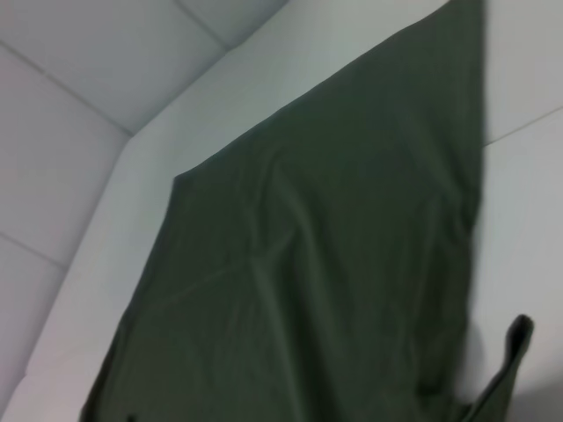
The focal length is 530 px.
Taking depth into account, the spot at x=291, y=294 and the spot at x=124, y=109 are 0.886 m apart.
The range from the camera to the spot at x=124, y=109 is 1.205 m.
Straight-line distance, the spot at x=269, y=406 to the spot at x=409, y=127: 0.262 m.
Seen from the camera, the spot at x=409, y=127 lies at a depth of 0.471 m.
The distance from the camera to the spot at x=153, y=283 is 0.699 m.
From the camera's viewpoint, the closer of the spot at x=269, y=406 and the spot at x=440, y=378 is the spot at x=440, y=378.
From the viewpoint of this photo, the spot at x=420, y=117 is 0.467 m away.
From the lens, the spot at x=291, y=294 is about 0.458 m away.
